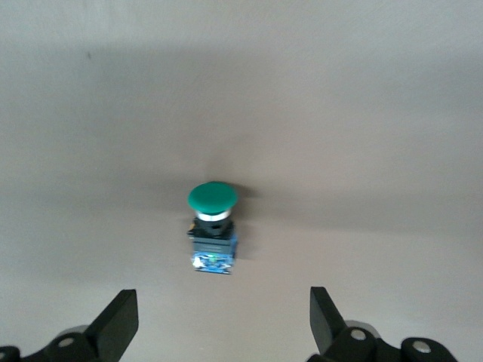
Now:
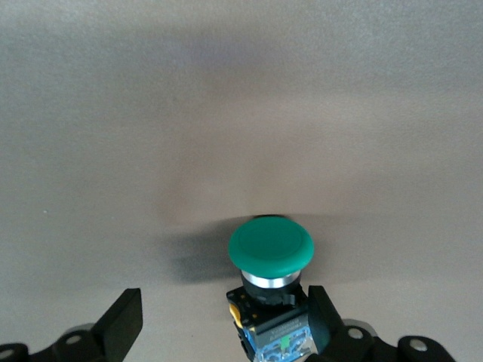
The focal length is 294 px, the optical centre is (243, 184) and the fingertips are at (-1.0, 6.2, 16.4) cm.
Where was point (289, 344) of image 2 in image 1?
[215, 260]
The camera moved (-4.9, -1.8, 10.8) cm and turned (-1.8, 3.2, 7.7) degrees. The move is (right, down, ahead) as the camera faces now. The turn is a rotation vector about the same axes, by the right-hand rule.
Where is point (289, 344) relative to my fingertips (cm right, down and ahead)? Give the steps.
In image 1: (215, 260)
Lens distortion: small
Without the rotation = (215, 260) rotated by (1.8, -3.2, -7.7) degrees = (208, 255)
Shift in y = 255 − 344 = -89 px
Pixels from centre = 255 − 184 = 71 px
Depth = (focal length × move down − pixels from centre × move ahead) ÷ shift = (294 × (-1.8) − 71 × 10.8) ÷ (-89) = (-529.2 − 766.8) ÷ (-89) = -1296 ÷ (-89) = 14.6 cm
Right of the camera = (x − centre x) × depth ÷ focal length = (289 − 243) × 14.6 ÷ 294 = 2.3 cm
Down from the camera = (y − centre y) × depth ÷ focal length = (344 − 184) × 14.6 ÷ 294 = 7.9 cm
Offset = (right, down, depth) − fingertips = (2.3, 7.9, 14.6) − (-1.0, 6.2, 16.4) = (3.3, 1.7, -1.8) cm
If I closed now, would that point be between the fingertips? maybe
